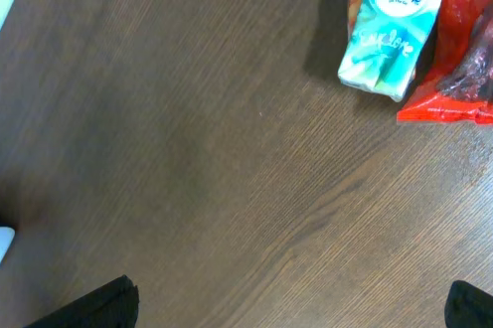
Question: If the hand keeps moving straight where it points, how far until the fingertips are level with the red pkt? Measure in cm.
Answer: ~15.6 centimeters

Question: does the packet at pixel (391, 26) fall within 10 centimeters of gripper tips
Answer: nope

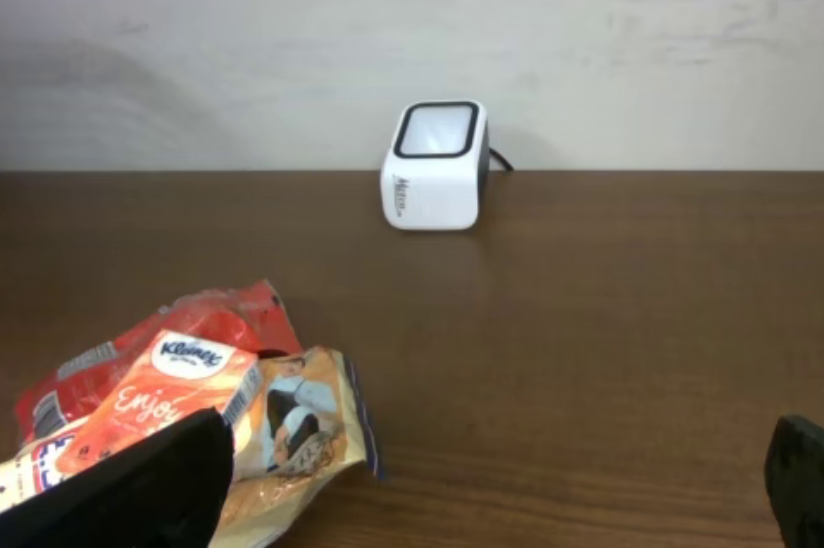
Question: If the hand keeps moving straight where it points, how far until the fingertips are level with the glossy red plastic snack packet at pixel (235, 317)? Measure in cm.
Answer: ~21.2 centimeters

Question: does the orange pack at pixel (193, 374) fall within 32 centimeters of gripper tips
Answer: yep

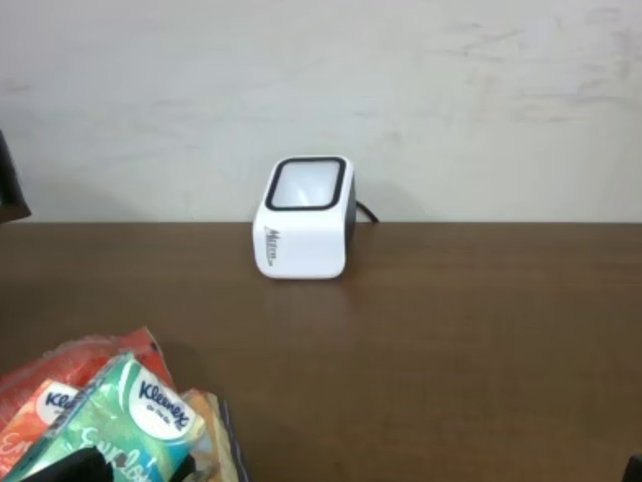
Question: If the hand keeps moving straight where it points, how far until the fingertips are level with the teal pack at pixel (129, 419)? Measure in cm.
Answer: ~11.6 centimeters

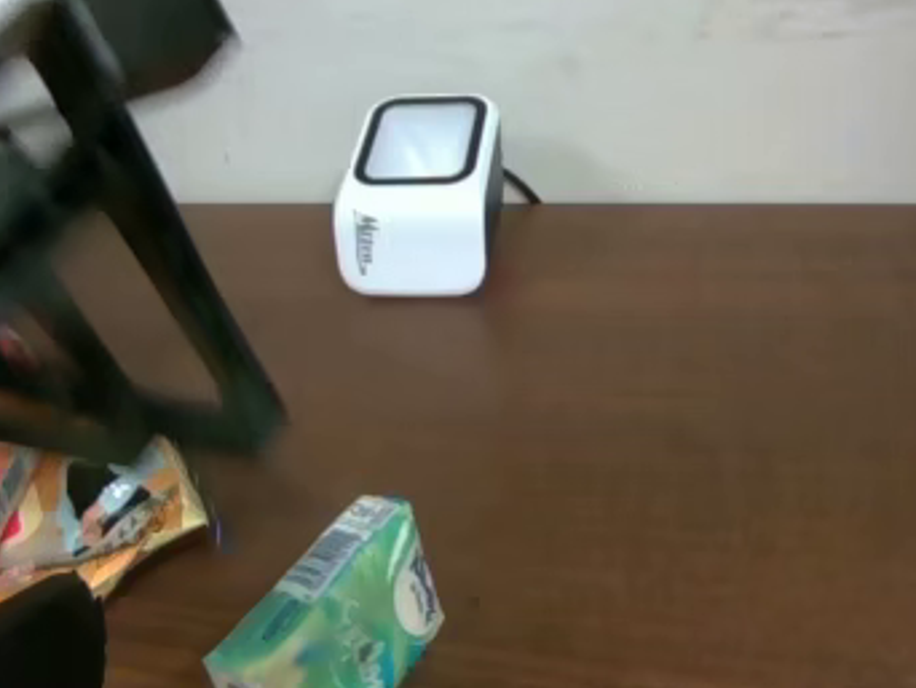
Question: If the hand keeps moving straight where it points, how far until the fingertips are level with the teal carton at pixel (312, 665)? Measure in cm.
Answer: ~10.8 centimeters

